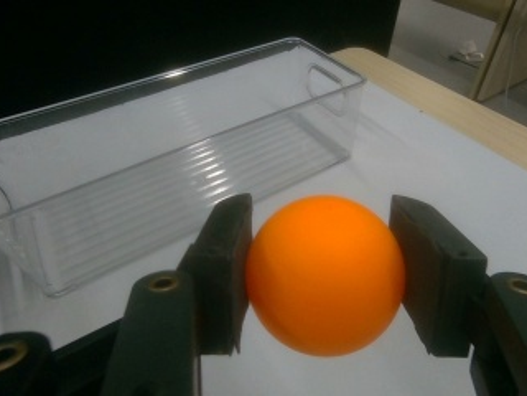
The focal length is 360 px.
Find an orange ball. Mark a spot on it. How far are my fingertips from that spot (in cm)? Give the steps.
Where the fingertips would meet: at (315, 218), depth: about 11.2 cm
Orange ball: at (325, 261), depth: about 7.4 cm
Forward = object depth - fingertip depth = 7.4 - 11.2 = -3.8 cm
Right of the fingertips: about -0.1 cm
Down from the fingertips: about 0.7 cm
Distance = sqrt(forward^2 + right^2 + down^2) = sqrt((-3.8)^2 + (-0.1)^2 + 0.7^2) = 3.9 cm
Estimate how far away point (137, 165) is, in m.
0.201
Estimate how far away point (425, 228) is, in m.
0.078
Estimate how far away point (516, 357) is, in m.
0.053
